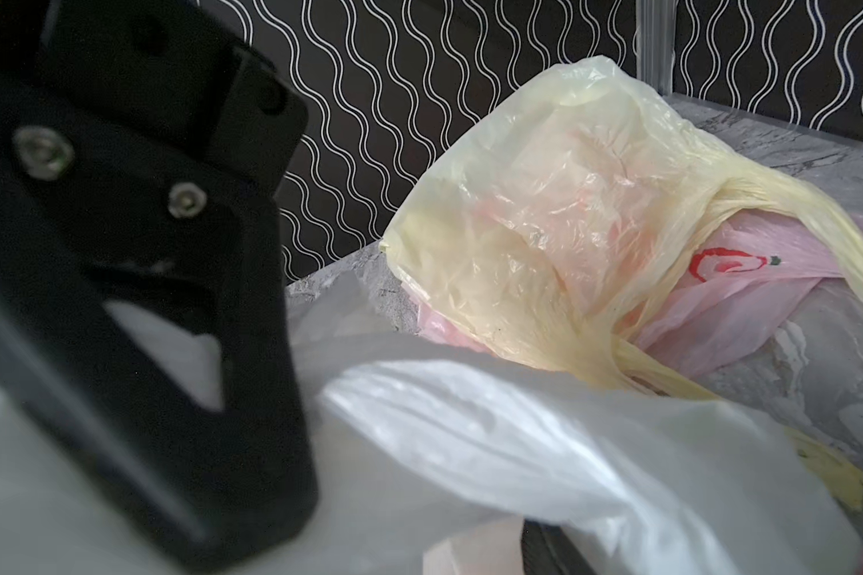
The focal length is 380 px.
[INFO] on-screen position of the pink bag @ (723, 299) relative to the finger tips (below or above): Above
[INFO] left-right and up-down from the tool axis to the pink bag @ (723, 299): Right by 243 millimeters, then down by 43 millimeters
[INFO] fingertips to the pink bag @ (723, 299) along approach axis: 226 millimeters
